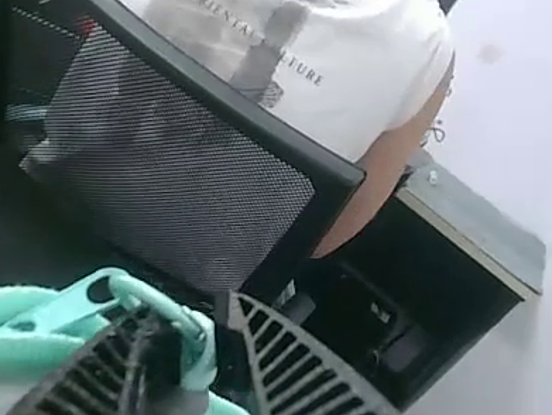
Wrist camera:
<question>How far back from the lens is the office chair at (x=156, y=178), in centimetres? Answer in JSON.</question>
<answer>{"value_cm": 59.8}</answer>
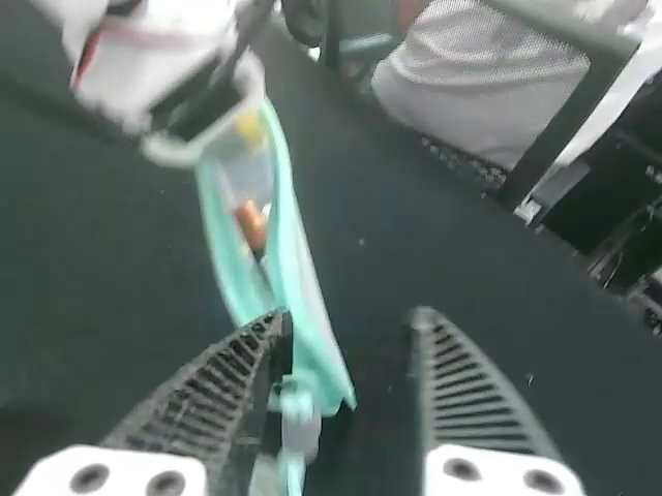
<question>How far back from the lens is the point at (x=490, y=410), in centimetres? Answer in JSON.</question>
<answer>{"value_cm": 9.0}</answer>
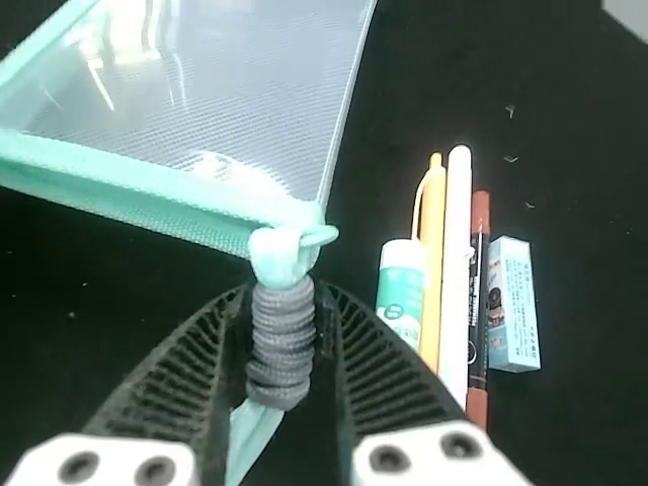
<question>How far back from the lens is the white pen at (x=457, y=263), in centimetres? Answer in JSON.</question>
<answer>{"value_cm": 21.5}</answer>
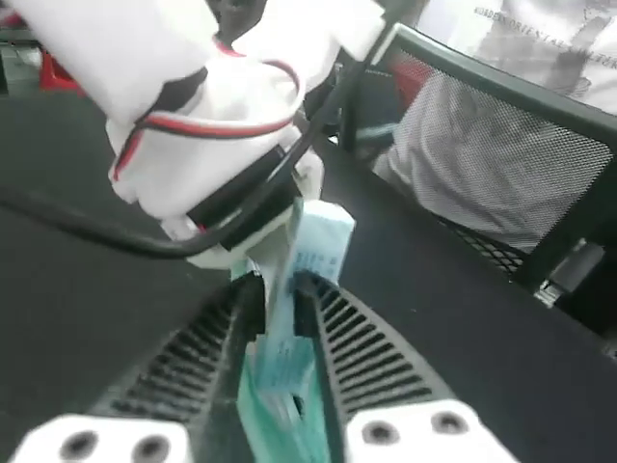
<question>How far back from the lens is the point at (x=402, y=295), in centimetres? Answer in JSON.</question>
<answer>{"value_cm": 42.7}</answer>
